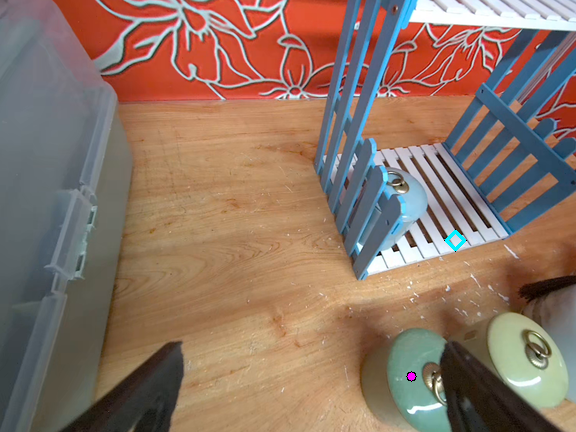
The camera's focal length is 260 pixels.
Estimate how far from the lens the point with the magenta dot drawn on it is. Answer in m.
around 0.226 meters
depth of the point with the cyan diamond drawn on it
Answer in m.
around 0.391 meters
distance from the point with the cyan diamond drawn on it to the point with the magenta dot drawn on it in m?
around 0.247 meters
